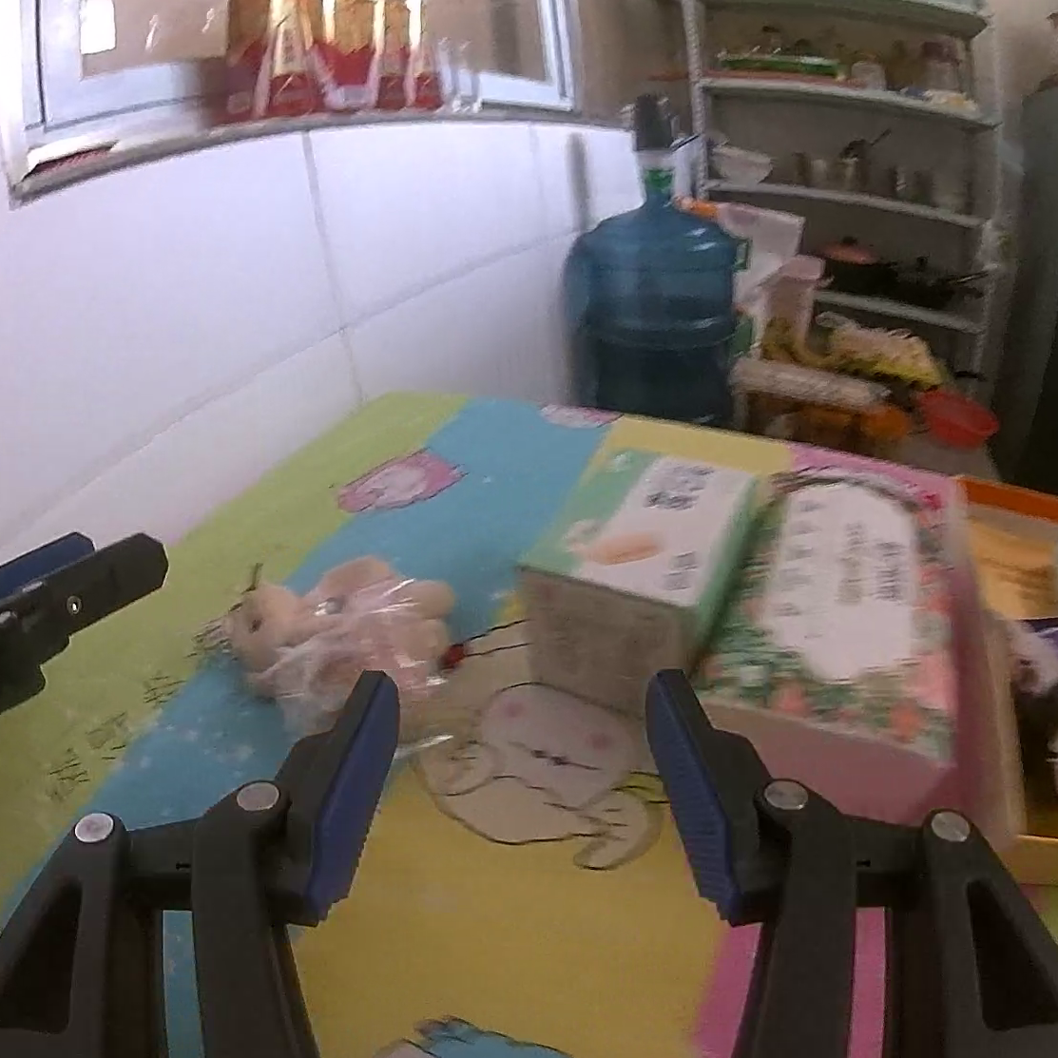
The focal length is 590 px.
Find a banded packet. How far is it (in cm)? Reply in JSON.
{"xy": [625, 582], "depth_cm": 18.6}
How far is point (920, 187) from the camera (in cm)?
139.3
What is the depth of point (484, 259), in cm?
67.5
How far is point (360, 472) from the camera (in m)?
0.407
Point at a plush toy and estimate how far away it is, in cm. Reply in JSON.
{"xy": [303, 650], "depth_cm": 20.8}
